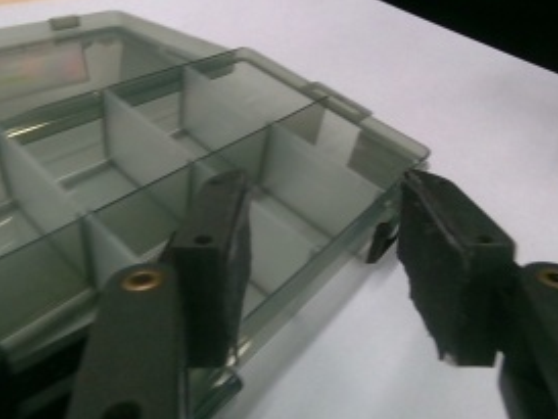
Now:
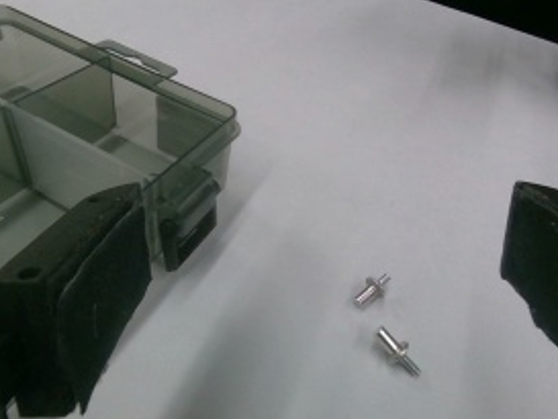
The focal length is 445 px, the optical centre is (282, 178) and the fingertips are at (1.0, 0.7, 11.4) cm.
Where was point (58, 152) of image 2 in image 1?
[302, 161]
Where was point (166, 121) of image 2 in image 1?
[362, 150]
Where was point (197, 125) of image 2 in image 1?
[390, 158]
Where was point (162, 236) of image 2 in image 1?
[375, 235]
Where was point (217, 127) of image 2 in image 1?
[410, 162]
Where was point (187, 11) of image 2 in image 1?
[348, 60]
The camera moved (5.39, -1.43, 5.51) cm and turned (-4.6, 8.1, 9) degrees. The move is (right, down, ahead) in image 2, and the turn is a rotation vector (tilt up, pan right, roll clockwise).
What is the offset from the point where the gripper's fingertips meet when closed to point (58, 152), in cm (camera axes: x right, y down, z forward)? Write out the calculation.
Same point in image 1: (302, 161)
Lens distortion: small
Corrected for the turn = (302, 161) rotated by (4.6, -8.1, -9) degrees = (233, 127)
Disparity in x = 233 - 58 = 175 px
Pixels from centre = 233 - 282 = -49 px
Depth = (focal length * move right - pixels from centre * move ahead) / disparity = (445 * 5.39 - (-49) * 5.51) / 175 = (2398.55 - (-269.99)) / 175 = 2668.54 / 175 = 15.2 cm
Right of the camera = (x - centre x) * depth / focal length = (58 - 282) * 15.2 / 445 = -7.7 cm
Down from the camera = (y - centre y) * depth / focal length = (152 - 178) * 15.2 / 445 = -0.9 cm
From the fingertips = (right, down, depth) - fingertips = (-7.7, -0.9, 15.2) - (1.0, 0.7, 11.4) = (-8.7, -1.6, 3.8) cm
Between the fingers? no
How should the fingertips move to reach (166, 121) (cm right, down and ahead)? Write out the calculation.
Same point in image 1: (362, 150)
Lens distortion: small
Corrected for the turn = (362, 150) rotated by (4.6, -8.1, -9) degrees = (291, 107)
Disparity in x = 291 - 166 = 125 px
Pixels from centre = 291 - 282 = 9 px
Depth = (focal length * move right - pixels from centre * move ahead) / disparity = (445 * 5.39 - 9 * 5.51) / 125 = (2398.55 - 49.59) / 125 = 2348.96 / 125 = 18.8 cm
Right of the camera = (x - centre x) * depth / focal length = (166 - 282) * 18.8 / 445 = -4.9 cm
Down from the camera = (y - centre y) * depth / focal length = (121 - 178) * 18.8 / 445 = -2.4 cm
From the fingertips = (right, down, depth) - fingertips = (-4.9, -2.4, 18.8) - (1.0, 0.7, 11.4) = (-5.9, -3.1, 7.4) cm
Between the fingers? no
